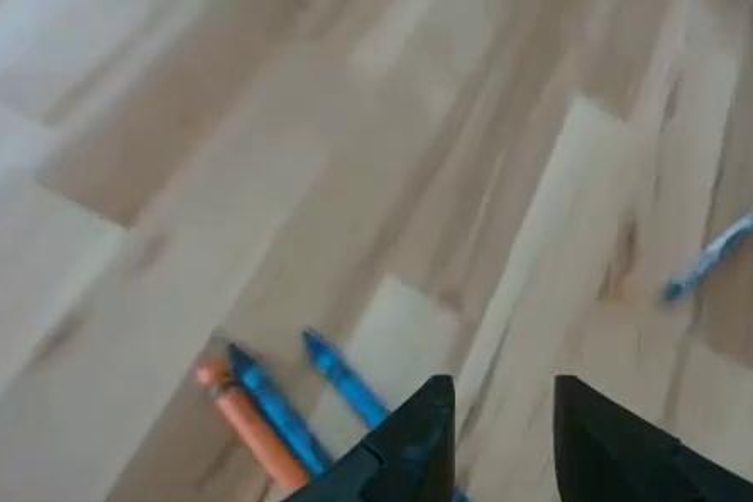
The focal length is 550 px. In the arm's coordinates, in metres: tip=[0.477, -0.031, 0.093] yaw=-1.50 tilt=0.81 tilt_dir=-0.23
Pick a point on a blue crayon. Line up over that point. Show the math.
Blue crayon: at (325, 355)
Where the gripper would land: (406, 467)
Error right in the image ~ -0.032 m
Error up in the image ~ 0.037 m
Image right, in the arm's axes = (cos(yaw), sin(yaw)) = (cos(-1.50), sin(-1.50)) = (0.071, -0.997)
Image up, in the arm's axes = (-sin(yaw), cos(yaw)) = (0.997, 0.071)
Move = error right * image right + error up * image up = -0.032 * (0.071, -0.997) + 0.037 * (0.997, 0.071) = (0.035, 0.035) m
New position = tip + move = (0.477, -0.031) + (0.035, 0.035) = (0.512, 0.004) m
Length of the move = sqrt(0.035**2 + 0.035**2) = 0.049 m
Already lined up (within 0.02 m)? 0.049 >= 0.02, so no
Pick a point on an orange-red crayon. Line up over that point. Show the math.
Orange-red crayon: at (236, 404)
Where the gripper would land: (406, 467)
Error right in the image ~ -0.060 m
Error up in the image ~ 0.016 m
Image right, in the arm's axes = (cos(yaw), sin(yaw)) = (cos(-1.50), sin(-1.50)) = (0.071, -0.997)
Image up, in the arm's axes = (-sin(yaw), cos(yaw)) = (0.997, 0.071)
Move = error right * image right + error up * image up = -0.060 * (0.071, -0.997) + 0.016 * (0.997, 0.071) = (0.012, 0.061) m
New position = tip + move = (0.477, -0.031) + (0.012, 0.061) = (0.489, 0.030) m
Length of the move = sqrt(0.012**2 + 0.061**2) = 0.062 m
Already lined up (within 0.02 m)? 0.062 >= 0.02, so no
